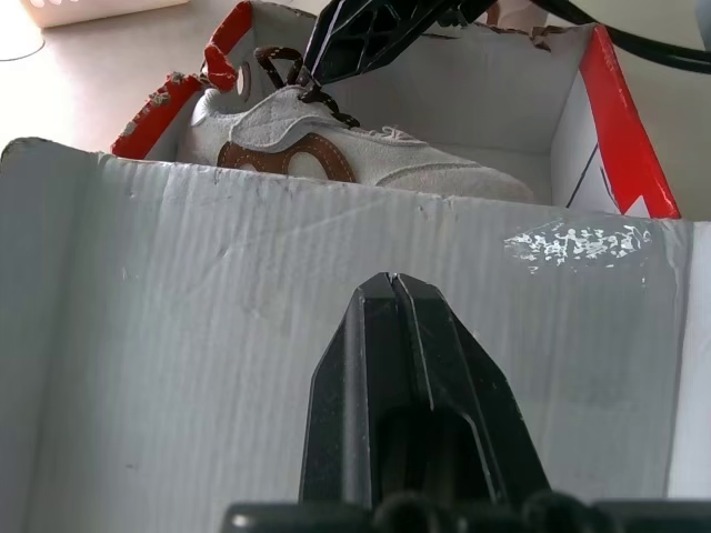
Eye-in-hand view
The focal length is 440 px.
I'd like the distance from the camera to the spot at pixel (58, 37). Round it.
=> It's about 32 centimetres away.
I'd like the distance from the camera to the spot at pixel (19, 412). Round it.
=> It's about 11 centimetres away.
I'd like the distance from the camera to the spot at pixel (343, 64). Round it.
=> It's about 19 centimetres away.
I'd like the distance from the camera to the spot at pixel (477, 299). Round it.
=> It's about 12 centimetres away.
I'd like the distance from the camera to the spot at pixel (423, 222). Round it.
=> It's about 12 centimetres away.
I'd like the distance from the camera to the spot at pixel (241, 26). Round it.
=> It's about 19 centimetres away.
